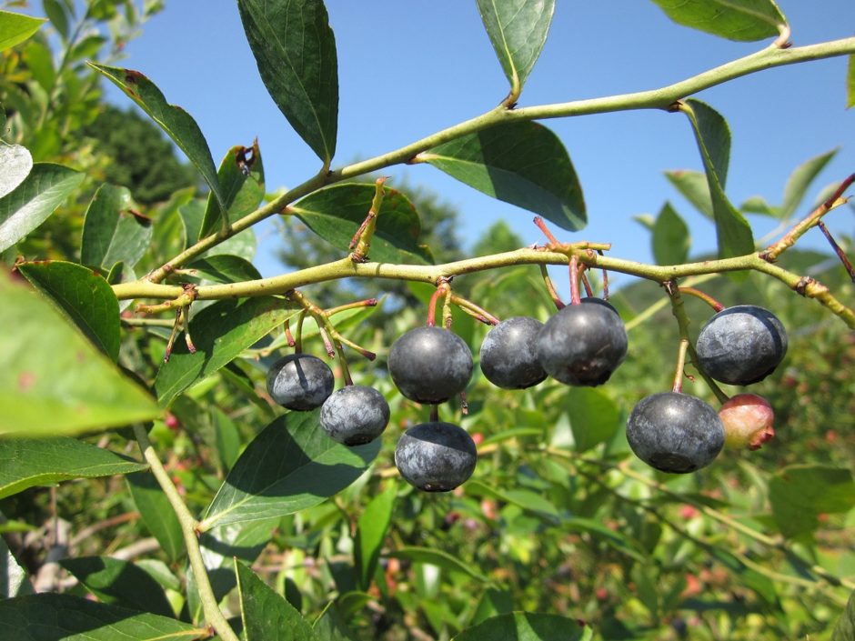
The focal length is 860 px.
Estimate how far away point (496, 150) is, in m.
0.174
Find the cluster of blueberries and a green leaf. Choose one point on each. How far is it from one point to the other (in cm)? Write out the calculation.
Cluster of blueberries: pixel (526, 366), depth ~ 14.8 cm
Green leaf: pixel (287, 471), depth ~ 17.0 cm
Offset in the image plane ~ 5.0 cm
Depth offset = 17.0 - 14.8 = 2.2 cm
Straight-line distance = sqrt(offset in the image plane**2 + depth offset**2) = sqrt(5.0**2 + 2.2**2) = 5.5 cm
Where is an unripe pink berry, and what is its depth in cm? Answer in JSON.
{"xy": [747, 421], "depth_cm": 14.8}
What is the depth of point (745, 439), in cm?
14.8
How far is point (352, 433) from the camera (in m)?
0.153
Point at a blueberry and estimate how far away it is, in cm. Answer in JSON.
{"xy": [675, 432], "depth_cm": 13.7}
